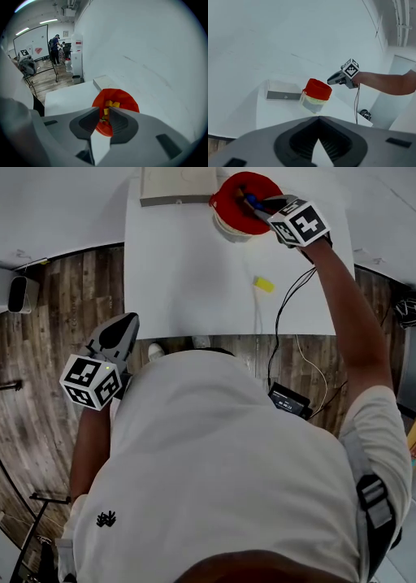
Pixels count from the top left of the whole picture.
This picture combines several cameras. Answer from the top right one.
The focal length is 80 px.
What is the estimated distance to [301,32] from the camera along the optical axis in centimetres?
49.8

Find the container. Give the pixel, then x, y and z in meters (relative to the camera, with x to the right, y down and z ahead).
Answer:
[318,89], at (0.039, 0.038, 0.453)

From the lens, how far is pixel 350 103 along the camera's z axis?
1.413 meters

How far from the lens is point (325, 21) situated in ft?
1.753

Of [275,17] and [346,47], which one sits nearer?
[275,17]

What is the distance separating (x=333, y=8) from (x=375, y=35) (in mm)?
1130

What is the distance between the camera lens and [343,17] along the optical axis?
587 mm

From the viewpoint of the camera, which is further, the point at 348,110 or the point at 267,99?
the point at 348,110

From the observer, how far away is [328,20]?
0.540 m

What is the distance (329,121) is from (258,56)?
21.59 inches

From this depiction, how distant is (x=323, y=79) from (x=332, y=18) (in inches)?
23.74

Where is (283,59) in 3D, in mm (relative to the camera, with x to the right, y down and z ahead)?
(-202, -172, 523)

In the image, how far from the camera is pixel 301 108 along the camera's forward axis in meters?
0.499

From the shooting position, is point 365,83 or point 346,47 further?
point 346,47

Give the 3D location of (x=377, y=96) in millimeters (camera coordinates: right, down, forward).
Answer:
(2044, 436, 1947)

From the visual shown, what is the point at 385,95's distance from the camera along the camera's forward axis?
1.727m

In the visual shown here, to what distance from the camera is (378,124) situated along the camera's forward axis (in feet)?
5.731

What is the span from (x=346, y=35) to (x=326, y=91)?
2.215ft
